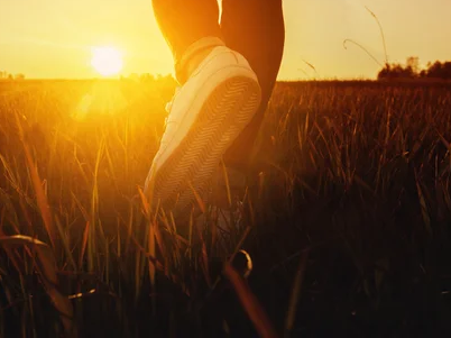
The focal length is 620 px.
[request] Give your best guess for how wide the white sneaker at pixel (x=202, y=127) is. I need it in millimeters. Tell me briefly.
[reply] Around 98 mm, I'd say.
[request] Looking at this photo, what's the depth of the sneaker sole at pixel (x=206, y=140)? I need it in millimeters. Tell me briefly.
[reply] Maybe 839 mm.
